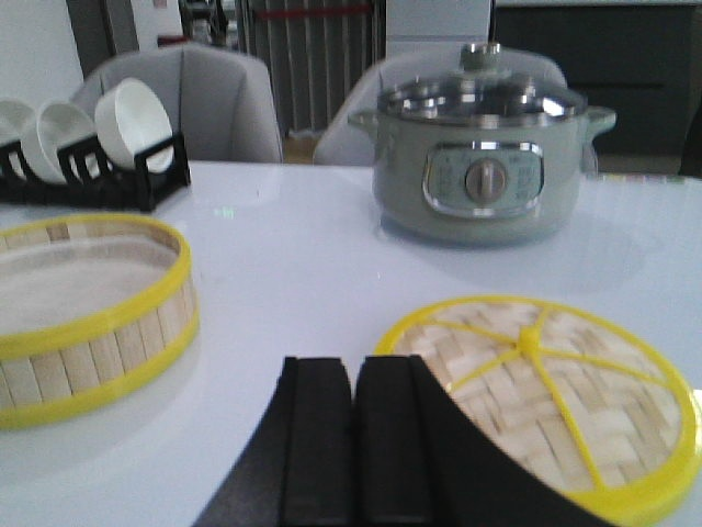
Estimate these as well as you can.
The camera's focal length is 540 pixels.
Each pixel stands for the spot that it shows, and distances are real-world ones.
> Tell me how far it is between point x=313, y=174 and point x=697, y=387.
60.6 cm
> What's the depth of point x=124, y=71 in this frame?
105.6 cm
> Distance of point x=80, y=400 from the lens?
37.8 cm
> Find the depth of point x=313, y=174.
86.6 cm
